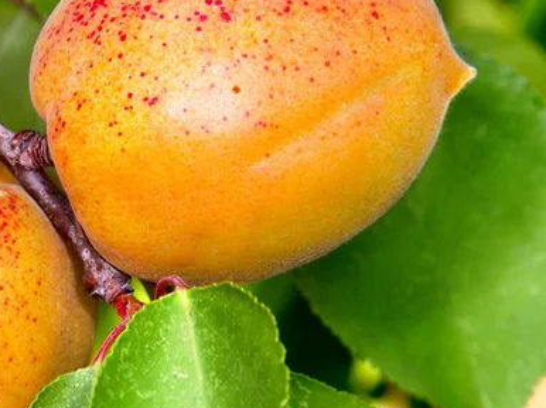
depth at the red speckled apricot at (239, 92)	18.3 cm.
